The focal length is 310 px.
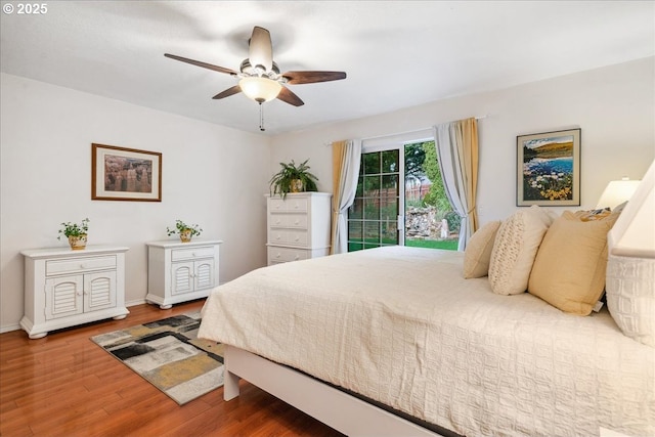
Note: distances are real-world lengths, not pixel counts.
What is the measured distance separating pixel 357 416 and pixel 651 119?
10.8 feet

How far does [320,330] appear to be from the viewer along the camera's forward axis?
1.40 metres

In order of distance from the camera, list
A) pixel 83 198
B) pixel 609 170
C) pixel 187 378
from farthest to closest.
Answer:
pixel 83 198
pixel 609 170
pixel 187 378

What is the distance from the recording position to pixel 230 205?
16.0 ft

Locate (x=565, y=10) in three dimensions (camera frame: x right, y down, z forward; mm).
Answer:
(1546, -1350, 2002)

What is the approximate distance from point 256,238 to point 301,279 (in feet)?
12.1

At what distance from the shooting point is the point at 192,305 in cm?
384

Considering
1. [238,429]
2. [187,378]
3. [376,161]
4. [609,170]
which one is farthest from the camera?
[376,161]

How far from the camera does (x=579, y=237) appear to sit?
1150mm

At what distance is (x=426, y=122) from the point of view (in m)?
3.74

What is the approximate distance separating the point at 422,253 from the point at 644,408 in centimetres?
199

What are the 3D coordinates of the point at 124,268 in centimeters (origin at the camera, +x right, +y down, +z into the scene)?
(-224, 55, 339)

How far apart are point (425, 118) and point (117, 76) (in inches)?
131

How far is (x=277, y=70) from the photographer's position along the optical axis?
2520mm

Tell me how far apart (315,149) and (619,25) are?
3479 millimetres

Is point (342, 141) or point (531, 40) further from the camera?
point (342, 141)

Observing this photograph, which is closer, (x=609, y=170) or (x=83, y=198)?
(x=609, y=170)

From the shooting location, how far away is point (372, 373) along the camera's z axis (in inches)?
48.5

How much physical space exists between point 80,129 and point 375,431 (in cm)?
408

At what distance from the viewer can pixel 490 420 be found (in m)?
0.96

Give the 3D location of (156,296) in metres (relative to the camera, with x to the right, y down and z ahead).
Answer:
(-2.10, 0.95, 3.78)

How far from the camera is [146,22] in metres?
2.13

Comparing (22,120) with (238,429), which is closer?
(238,429)
